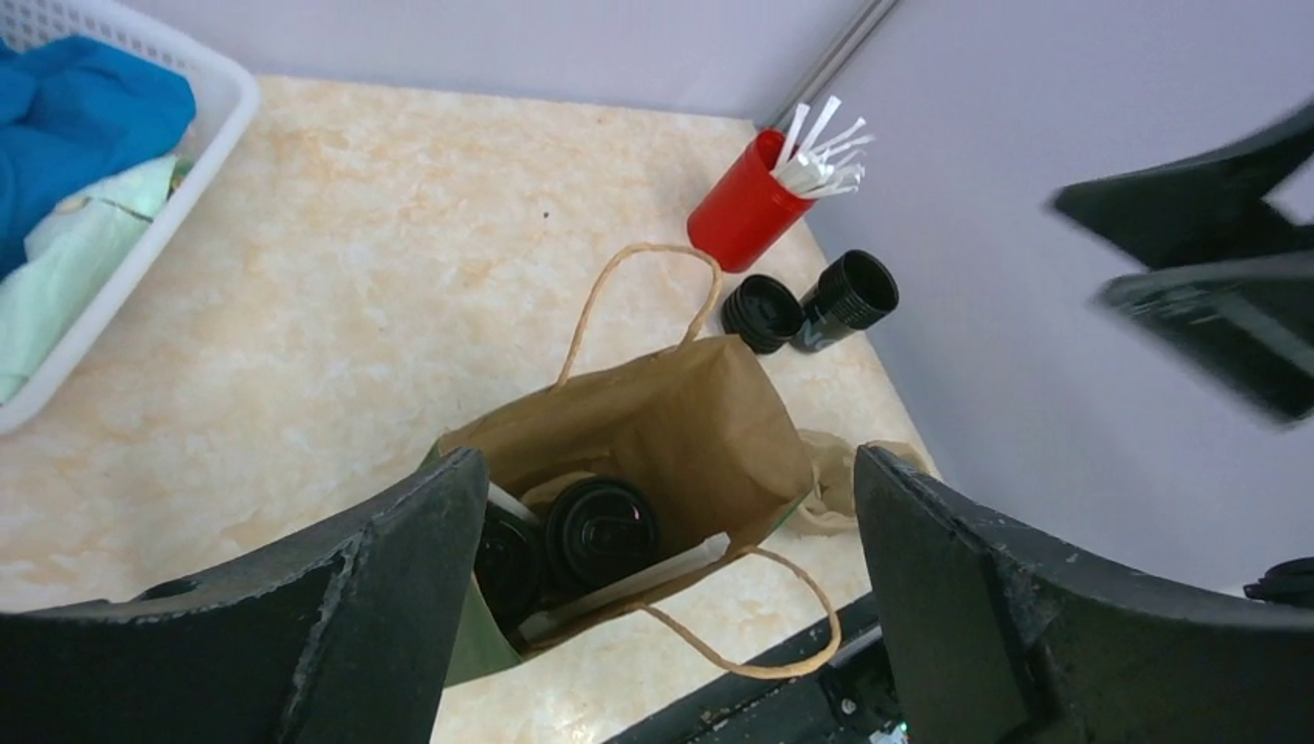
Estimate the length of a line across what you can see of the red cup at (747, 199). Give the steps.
Physical size ≈ 10.0 cm
Endpoints: (723, 175), (781, 233)
Size in pixels = √((781 − 723)² + (233 − 175)²) = 82 px
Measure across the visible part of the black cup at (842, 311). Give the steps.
Physical size ≈ 7.8 cm
Endpoints: (818, 279), (857, 331)
Size in pixels = √((857 − 818)² + (331 − 279)²) = 65 px
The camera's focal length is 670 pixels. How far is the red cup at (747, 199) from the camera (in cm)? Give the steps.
Depth = focal length × physical size / size in pixels = 670 × 10.0 / 82 = 81.7 cm
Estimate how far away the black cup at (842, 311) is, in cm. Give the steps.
Depth = focal length × physical size / size in pixels = 670 × 7.8 / 65 = 80.4 cm
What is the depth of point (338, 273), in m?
0.615
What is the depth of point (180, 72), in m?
0.532
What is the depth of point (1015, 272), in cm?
85.6
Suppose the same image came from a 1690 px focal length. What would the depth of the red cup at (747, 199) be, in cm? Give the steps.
Depth = focal length × physical size / size in pixels = 1690 × 10.0 / 82 = 206.1 cm
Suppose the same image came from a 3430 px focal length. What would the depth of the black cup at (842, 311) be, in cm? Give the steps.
Depth = focal length × physical size / size in pixels = 3430 × 7.8 / 65 = 411.6 cm
